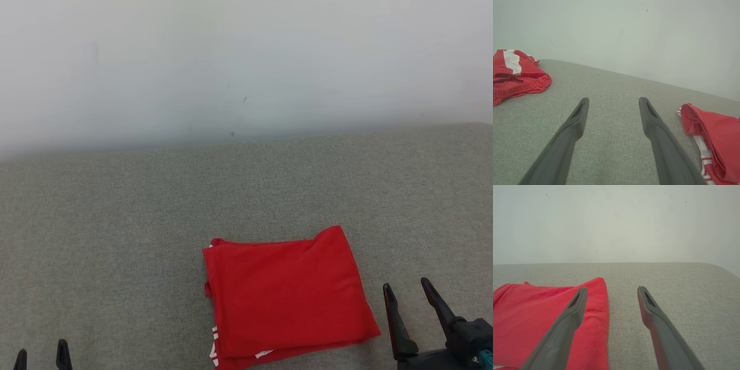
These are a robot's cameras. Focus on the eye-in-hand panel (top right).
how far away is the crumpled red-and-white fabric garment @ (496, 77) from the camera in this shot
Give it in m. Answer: around 0.263 m
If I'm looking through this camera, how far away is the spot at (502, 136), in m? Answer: around 0.180 m
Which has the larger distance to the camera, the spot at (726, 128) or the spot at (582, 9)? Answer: the spot at (582, 9)
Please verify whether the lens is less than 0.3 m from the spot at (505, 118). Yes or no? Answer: yes
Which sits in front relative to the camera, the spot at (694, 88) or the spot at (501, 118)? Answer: the spot at (501, 118)
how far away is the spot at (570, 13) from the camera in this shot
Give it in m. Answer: around 0.545 m
